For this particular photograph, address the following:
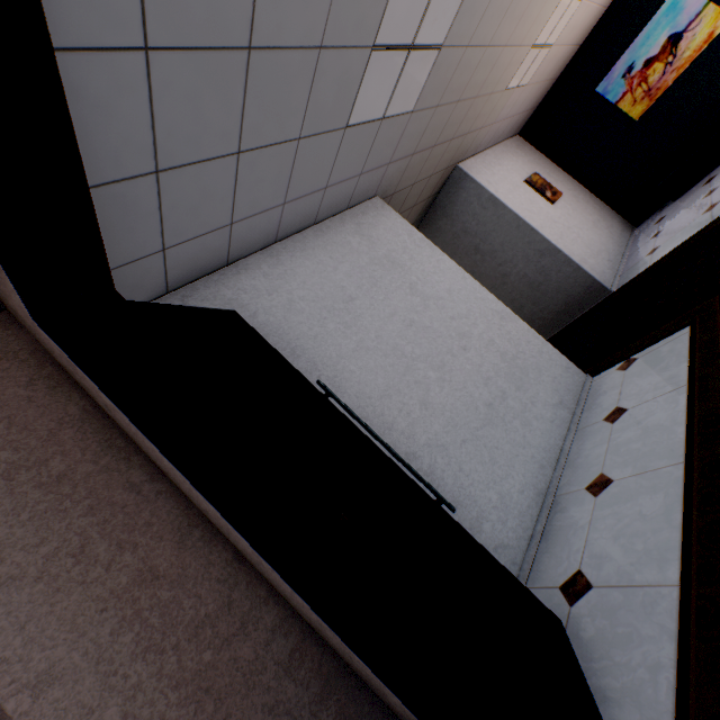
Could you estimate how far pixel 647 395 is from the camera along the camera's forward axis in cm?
274

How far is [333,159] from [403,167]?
1480 millimetres

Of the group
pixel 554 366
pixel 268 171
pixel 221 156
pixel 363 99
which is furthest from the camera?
pixel 554 366

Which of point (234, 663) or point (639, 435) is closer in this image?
point (234, 663)

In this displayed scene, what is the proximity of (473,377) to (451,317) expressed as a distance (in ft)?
2.09

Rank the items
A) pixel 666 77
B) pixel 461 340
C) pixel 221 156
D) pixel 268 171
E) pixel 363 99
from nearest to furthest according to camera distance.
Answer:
pixel 221 156
pixel 268 171
pixel 363 99
pixel 461 340
pixel 666 77

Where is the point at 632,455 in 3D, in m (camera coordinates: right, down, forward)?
(1.81, 0.63, 2.39)

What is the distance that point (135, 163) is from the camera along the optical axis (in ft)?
5.31

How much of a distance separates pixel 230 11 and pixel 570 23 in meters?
5.81

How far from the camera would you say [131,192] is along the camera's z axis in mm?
1703

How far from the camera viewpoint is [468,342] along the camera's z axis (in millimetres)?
3314

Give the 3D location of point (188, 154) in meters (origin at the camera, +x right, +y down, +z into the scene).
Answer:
(-0.85, -1.02, 1.79)

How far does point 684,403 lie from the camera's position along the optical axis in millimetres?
2357

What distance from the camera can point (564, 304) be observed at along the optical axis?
5.74m

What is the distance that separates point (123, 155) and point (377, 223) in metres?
2.57

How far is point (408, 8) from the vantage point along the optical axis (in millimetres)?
2264

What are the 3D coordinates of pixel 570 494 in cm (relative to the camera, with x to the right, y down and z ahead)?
(152, 97, 260)

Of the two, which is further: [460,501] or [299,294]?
[299,294]

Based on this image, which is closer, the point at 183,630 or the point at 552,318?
the point at 183,630

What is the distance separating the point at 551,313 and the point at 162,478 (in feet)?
19.9

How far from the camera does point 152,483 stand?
151 cm

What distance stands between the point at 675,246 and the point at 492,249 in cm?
231

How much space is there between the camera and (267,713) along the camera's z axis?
1.28 metres
